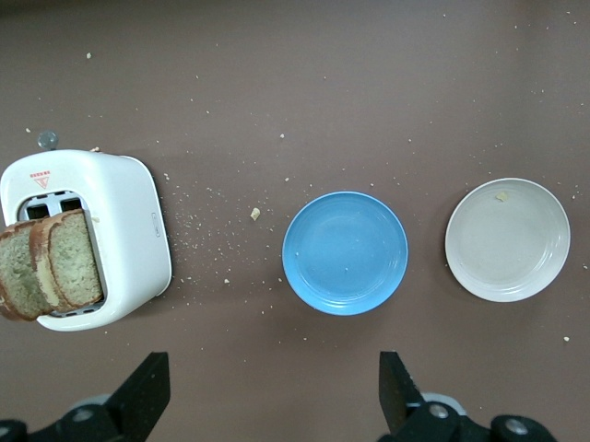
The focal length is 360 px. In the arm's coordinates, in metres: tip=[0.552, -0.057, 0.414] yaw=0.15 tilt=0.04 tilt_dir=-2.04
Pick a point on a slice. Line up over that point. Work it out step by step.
Slice: pixel (62, 257)
Where the gripper would land: (297, 233)
Offset right in the image ≈ -0.245 m
Offset up in the image ≈ 0.008 m, ignoring height (the point only appears below the landing spot because of the viewpoint)
Image right, in the arm's axes = (cos(yaw), sin(yaw)) = (cos(0.15), sin(0.15)) = (0.989, 0.149)
Image up, in the arm's axes = (-sin(yaw), cos(yaw)) = (-0.149, 0.989)
Move = offset right × image right + offset up × image up = -0.245 × (0.989, 0.149) + 0.008 × (-0.149, 0.989) = (-0.243, -0.029) m
New position = tip + move = (0.552, -0.057) + (-0.243, -0.029) = (0.309, -0.086) m
Length of the move = √((-0.243)² + (-0.029)²) = 0.245 m
Lined up already (within 0.02 m)? 0.245 ≥ 0.02, so no
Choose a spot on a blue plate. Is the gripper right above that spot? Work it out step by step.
Blue plate: pixel (345, 246)
Where the gripper would land: (297, 233)
Offset right in the image ≈ 0.076 m
Offset up in the image ≈ -0.023 m
Image right, in the arm's axes = (cos(yaw), sin(yaw)) = (cos(0.15), sin(0.15)) = (0.989, 0.149)
Image up, in the arm's axes = (-sin(yaw), cos(yaw)) = (-0.149, 0.989)
Move = offset right × image right + offset up × image up = 0.076 × (0.989, 0.149) + (-0.023) × (-0.149, 0.989) = (0.079, -0.011) m
New position = tip + move = (0.552, -0.057) + (0.079, -0.011) = (0.631, -0.068) m
Length of the move = √(0.079² + (-0.011)²) = 0.080 m
Lined up (within 0.02 m)? 0.080 ≥ 0.02, so no
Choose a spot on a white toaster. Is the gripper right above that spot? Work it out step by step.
White toaster: pixel (48, 183)
Where the gripper would land: (297, 233)
Offset right in the image ≈ -0.288 m
Offset up in the image ≈ 0.086 m
Image right, in the arm's axes = (cos(yaw), sin(yaw)) = (cos(0.15), sin(0.15)) = (0.989, 0.149)
Image up, in the arm's axes = (-sin(yaw), cos(yaw)) = (-0.149, 0.989)
Move = offset right × image right + offset up × image up = -0.288 × (0.989, 0.149) + 0.086 × (-0.149, 0.989) = (-0.298, 0.042) m
New position = tip + move = (0.552, -0.057) + (-0.298, 0.042) = (0.254, -0.015) m
Length of the move = √((-0.298)² + 0.042²) = 0.301 m
Lined up (within 0.02 m)? 0.301 ≥ 0.02, so no
